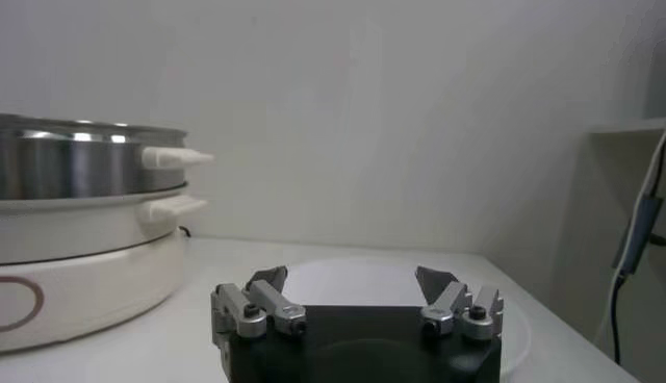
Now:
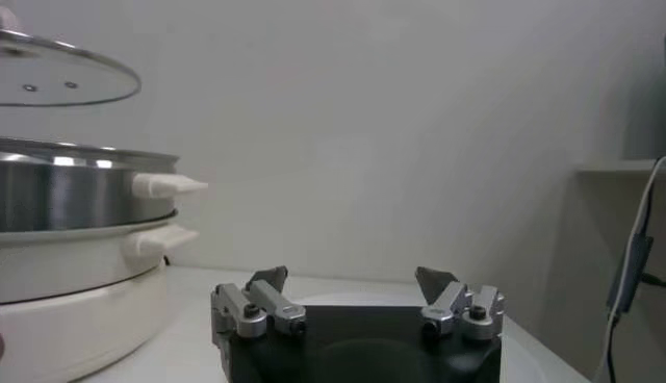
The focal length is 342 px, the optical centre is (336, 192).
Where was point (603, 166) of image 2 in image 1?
[617, 128]
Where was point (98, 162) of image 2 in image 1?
[113, 138]
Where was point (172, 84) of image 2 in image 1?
[182, 64]
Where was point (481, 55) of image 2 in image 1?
[489, 18]
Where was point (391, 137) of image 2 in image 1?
[397, 107]
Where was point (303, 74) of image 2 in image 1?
[307, 47]
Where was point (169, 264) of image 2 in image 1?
[189, 236]
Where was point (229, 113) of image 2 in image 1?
[238, 90]
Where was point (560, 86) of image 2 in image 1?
[574, 46]
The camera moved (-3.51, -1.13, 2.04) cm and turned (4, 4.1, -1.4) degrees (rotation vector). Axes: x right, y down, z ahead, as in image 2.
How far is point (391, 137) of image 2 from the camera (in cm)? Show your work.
In image 1: (397, 107)
Lens distortion: small
Without the rotation = (397, 107) rotated by (-4, -4.1, 1.4) degrees = (373, 134)
Shift in x = 373 - 391 = -18 px
Pixels from centre = 373 - 336 = 37 px
Depth = (focal length * move right - pixels from centre * move ahead) / shift = (342 * (-3.51) - 37 * 2.04) / (-18) = (-1200.42 - 75.48) / (-18) = -1275.9 / (-18) = 70.9 cm
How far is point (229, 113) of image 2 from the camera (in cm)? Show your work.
In image 1: (238, 90)
Lens distortion: small
Without the rotation = (238, 90) rotated by (-4, -4.1, 1.4) degrees = (215, 111)
Shift in x = 215 - 229 = -14 px
Pixels from centre = 215 - 336 = -121 px
Depth = (focal length * move right - pixels from centre * move ahead) / shift = (342 * (-3.51) - (-121) * 2.04) / (-14) = (-1200.42 - (-246.84)) / (-14) = -953.58 / (-14) = 68.1 cm
